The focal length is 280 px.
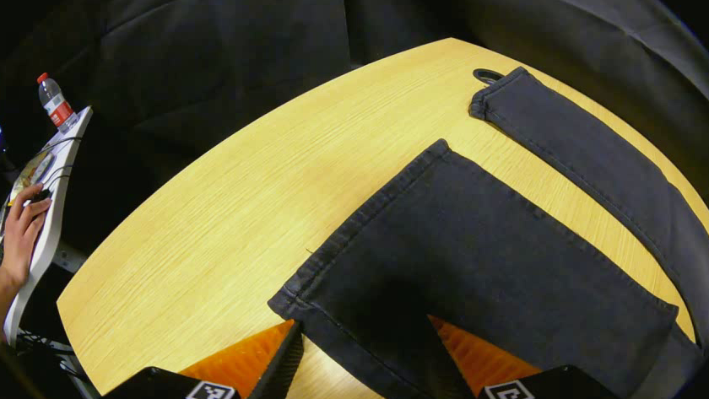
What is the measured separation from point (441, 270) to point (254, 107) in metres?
0.59

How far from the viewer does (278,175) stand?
0.21 meters

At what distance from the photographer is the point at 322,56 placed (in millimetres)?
530

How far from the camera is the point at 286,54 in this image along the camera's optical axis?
0.50m

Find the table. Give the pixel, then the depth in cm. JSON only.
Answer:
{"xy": [211, 231], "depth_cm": 18.1}

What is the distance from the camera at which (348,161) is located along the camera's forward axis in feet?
0.70

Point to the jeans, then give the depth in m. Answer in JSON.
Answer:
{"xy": [471, 266], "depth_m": 0.157}

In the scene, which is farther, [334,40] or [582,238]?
[334,40]

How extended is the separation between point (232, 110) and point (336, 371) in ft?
2.03

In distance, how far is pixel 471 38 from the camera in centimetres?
43.1

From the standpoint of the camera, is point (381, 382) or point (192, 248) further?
point (192, 248)

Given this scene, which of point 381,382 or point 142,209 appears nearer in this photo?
point 381,382

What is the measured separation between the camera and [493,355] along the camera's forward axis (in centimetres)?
8.6

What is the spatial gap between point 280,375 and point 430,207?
15.1 centimetres

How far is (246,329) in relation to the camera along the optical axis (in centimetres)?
13.8

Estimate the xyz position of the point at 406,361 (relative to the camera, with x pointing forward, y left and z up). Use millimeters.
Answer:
(122, -28, -101)

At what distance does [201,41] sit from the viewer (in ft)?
1.28

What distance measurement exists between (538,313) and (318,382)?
0.485 feet

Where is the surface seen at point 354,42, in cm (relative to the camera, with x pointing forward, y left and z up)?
(58.0, 0.5, 45.5)
